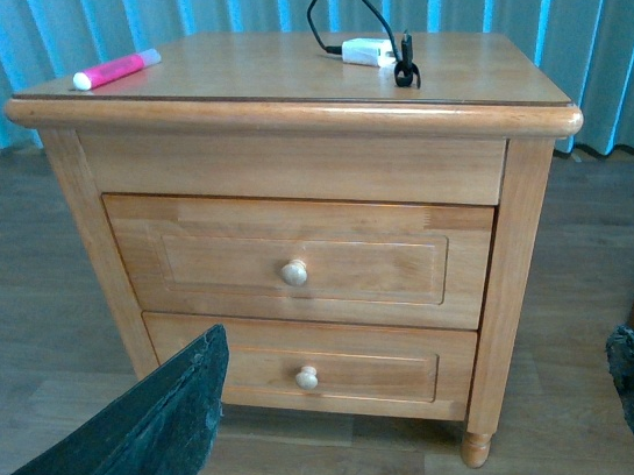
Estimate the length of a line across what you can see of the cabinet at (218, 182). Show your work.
Actual span ≈ 45.7 cm
Edge pixels: (40, 137), (529, 262)
Span in pixels = √((529 - 40)² + (262 - 137)²) = 505 px
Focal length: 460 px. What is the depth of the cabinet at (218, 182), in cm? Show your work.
Distance from the camera = focal length · actual span / span in pixels = 460 · 45.7 / 505 = 41.6 cm
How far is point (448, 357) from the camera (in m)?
0.509
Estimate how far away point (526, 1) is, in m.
1.366
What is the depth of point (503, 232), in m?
0.415
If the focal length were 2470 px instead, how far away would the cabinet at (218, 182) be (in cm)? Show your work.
Distance from the camera = focal length · actual span / span in pixels = 2470 · 45.7 / 505 = 223.5 cm
